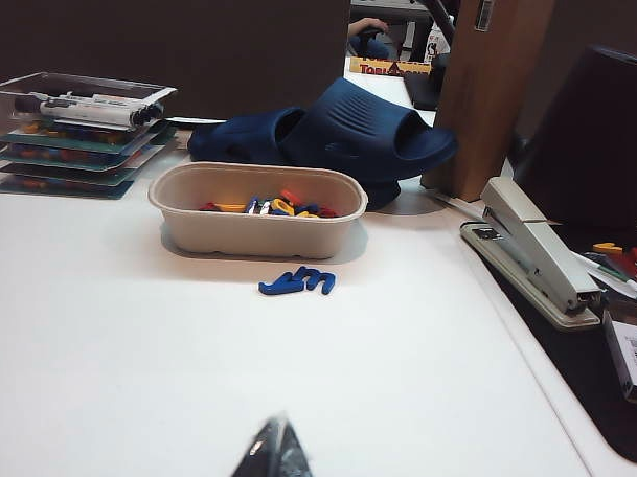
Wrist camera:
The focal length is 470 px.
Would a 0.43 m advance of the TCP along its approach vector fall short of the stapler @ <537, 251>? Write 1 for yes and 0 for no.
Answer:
0
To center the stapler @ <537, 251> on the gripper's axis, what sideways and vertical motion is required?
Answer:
The alignment correction needed for the stapler @ <537, 251> in the gripper's own frame is 17.7 cm right and 12.2 cm down.
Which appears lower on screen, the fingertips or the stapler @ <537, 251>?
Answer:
The fingertips are lower in the image.
